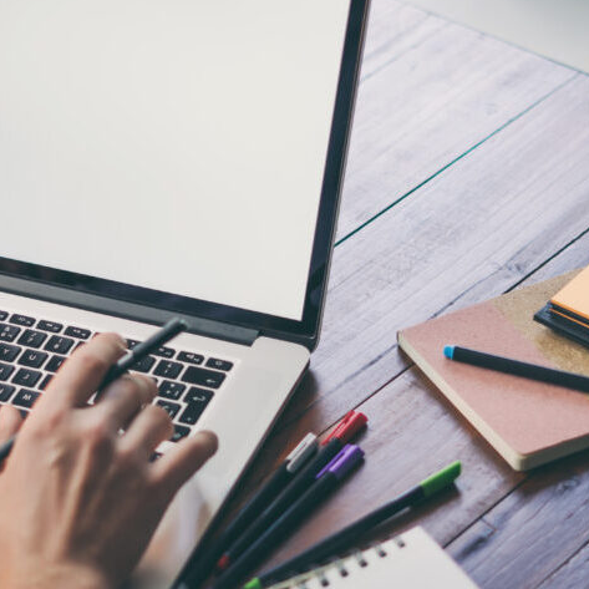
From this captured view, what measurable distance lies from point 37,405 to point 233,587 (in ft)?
0.60

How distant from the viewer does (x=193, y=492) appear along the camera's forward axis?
71 cm

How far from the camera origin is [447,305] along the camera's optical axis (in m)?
0.88

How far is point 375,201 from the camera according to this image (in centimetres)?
101

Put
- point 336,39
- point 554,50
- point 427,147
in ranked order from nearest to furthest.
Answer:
point 336,39 < point 427,147 < point 554,50

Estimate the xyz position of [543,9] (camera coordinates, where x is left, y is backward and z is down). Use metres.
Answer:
(-0.73, -2.77, -0.83)

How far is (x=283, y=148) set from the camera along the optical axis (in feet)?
2.47

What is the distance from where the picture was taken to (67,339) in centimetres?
81

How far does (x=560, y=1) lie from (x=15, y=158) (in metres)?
2.34

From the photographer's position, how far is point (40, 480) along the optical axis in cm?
63

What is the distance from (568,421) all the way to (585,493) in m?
0.06

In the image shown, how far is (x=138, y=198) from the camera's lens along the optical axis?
0.81 meters

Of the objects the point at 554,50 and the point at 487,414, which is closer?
the point at 487,414

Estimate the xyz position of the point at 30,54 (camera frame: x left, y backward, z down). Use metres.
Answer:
(0.22, -0.80, -0.20)

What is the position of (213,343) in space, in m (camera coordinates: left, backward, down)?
(0.07, -0.81, 0.04)

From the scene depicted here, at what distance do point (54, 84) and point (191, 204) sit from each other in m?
0.16

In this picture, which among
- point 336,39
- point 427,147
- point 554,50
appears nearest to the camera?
point 336,39

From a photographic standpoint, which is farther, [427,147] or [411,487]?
[427,147]

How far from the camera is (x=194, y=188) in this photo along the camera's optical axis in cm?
79

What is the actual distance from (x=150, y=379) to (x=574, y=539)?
0.33 m

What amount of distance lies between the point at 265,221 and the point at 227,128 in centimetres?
8

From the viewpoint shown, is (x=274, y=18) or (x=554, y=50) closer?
(x=274, y=18)

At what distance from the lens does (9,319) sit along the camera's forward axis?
831 mm
